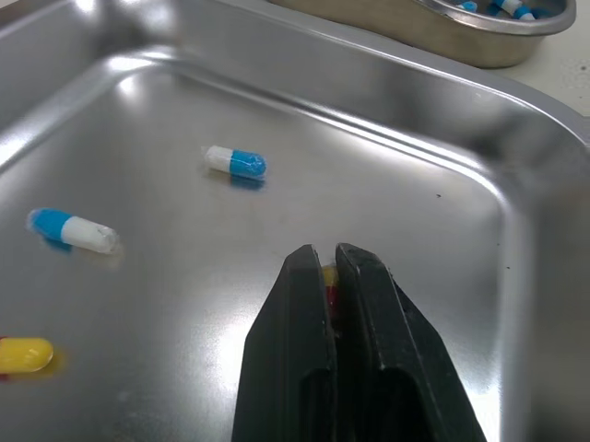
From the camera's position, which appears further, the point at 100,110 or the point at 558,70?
the point at 558,70

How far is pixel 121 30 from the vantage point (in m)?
0.137

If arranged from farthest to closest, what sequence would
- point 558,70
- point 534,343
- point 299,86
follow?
point 558,70
point 299,86
point 534,343

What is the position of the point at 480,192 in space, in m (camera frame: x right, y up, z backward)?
(0.064, 0.010, -0.125)

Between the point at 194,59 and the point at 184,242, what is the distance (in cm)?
8.4

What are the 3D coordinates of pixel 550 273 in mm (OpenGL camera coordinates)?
(70, -14, -98)

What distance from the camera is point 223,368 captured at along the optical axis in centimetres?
8.6

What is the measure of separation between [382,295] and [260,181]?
0.063 meters

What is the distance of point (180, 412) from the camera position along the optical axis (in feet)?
0.263

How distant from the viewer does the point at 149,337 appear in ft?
0.289

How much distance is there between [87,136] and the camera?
0.401ft

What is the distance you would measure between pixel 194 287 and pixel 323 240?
0.128 ft

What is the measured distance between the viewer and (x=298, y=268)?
83 millimetres

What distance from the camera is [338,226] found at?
4.43 inches

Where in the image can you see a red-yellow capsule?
(329,277)

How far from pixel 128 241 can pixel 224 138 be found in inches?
1.95

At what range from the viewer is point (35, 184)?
0.357ft

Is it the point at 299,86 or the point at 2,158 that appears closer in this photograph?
the point at 2,158
